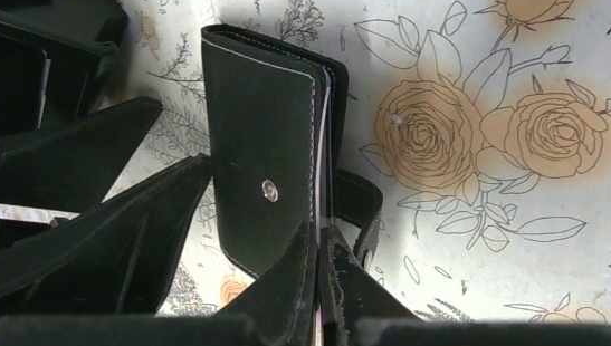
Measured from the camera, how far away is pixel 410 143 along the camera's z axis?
0.551 ft

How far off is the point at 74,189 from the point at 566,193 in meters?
0.227

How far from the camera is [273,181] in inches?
7.28

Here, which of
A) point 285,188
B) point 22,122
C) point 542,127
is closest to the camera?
point 542,127

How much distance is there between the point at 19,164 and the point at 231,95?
114mm

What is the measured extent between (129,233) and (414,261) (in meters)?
0.116

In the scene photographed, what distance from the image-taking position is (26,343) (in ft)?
0.109

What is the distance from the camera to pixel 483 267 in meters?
0.168

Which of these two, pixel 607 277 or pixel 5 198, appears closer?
pixel 607 277

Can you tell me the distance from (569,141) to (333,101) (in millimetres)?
72

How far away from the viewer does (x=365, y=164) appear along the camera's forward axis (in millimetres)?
185

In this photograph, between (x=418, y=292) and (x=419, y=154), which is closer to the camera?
(x=419, y=154)

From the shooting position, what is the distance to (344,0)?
0.536 ft

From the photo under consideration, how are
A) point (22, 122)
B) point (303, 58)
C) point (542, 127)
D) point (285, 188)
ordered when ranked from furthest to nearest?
point (22, 122) → point (285, 188) → point (303, 58) → point (542, 127)

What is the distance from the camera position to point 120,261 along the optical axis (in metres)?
0.204

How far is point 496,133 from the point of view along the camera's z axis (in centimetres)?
14.6

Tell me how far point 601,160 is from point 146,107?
20.6 centimetres

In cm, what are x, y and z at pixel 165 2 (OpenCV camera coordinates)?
(-6.4, -7.9, 22.5)

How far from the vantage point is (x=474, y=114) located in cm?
14.9

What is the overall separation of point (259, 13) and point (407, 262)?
11.4cm

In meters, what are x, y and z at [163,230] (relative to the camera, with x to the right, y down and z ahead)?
(-0.062, 0.025, 0.215)

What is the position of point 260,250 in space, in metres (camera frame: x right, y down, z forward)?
(-0.019, 0.033, 0.207)

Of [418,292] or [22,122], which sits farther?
[22,122]
